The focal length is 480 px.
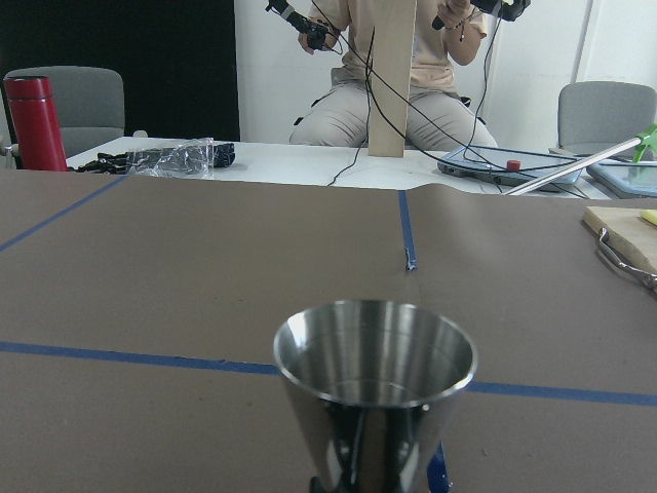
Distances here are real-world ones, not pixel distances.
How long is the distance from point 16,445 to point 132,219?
1.080 feet

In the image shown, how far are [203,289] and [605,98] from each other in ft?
7.015

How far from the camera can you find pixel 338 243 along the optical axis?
49.7 centimetres

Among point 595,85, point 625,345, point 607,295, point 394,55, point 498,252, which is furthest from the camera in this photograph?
point 595,85

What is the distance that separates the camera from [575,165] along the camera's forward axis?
1000 millimetres

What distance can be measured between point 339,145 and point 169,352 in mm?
1165

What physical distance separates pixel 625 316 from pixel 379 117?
3.050 ft

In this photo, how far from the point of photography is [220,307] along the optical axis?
382 millimetres

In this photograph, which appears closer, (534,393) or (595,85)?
(534,393)

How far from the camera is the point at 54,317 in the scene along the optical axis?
0.363 m

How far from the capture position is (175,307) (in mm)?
380

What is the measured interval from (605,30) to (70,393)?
2746 mm

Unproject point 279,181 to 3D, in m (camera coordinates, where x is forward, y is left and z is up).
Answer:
(1.038, 0.107, 0.148)

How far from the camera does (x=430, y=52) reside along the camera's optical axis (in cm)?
160.5

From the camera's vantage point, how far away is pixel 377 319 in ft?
0.688

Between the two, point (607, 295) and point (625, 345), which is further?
point (607, 295)

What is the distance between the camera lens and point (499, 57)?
2390mm

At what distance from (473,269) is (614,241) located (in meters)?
0.169

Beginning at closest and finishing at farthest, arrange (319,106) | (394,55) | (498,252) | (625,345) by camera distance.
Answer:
(625,345) → (498,252) → (394,55) → (319,106)

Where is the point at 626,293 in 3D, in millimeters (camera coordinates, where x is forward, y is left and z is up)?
(416, -260, -38)

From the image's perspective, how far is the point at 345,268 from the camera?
447 mm

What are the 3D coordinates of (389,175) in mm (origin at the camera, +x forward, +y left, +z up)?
(1097, -139, 170)

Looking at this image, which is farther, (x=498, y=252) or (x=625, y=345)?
(x=498, y=252)
